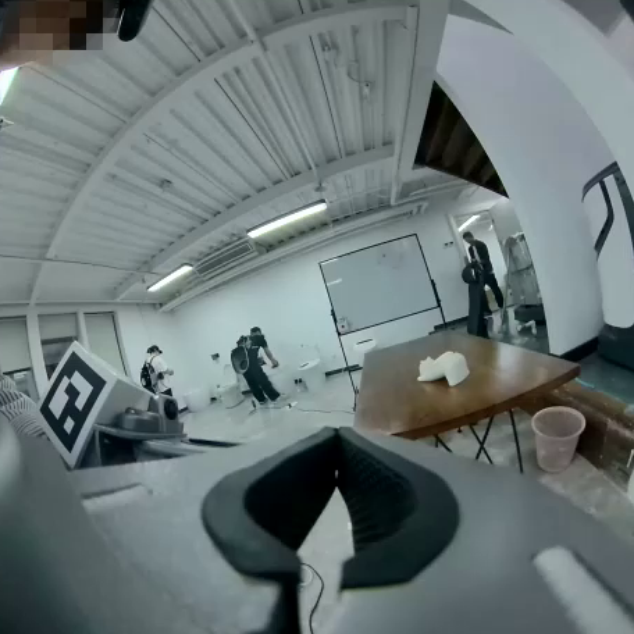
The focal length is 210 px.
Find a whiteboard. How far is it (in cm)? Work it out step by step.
Location: (374, 284)
Endpoints: (330, 298), (428, 269)
Size in the image = √((428 - 330)² + (298 - 269)²) = 102 px
Actual size ≈ 118.1 cm
Distance = focal length × actual size / size in the image = 210 × 118.1 / 102 = 243.1 cm
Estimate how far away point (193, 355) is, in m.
4.311
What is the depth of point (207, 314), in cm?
422.9
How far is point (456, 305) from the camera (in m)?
3.650
